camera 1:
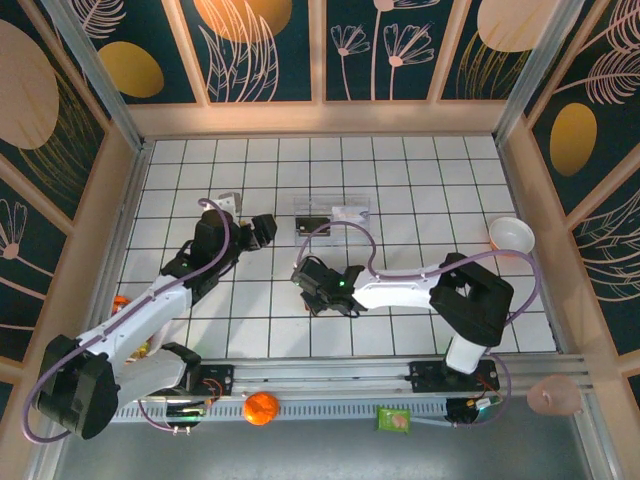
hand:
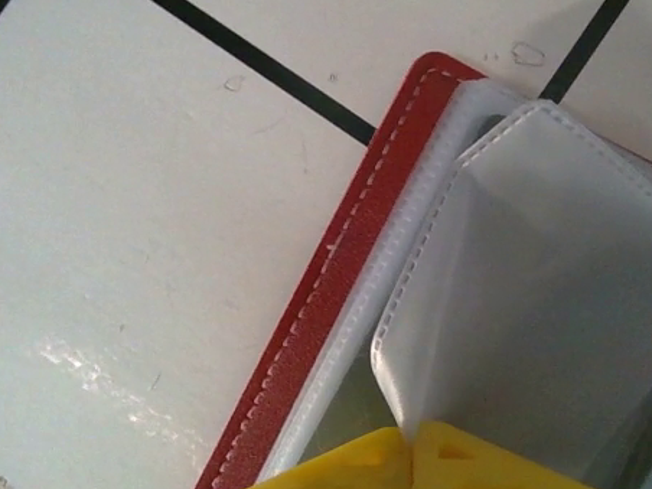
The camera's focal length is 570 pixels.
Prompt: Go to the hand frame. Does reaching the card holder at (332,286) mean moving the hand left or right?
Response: left

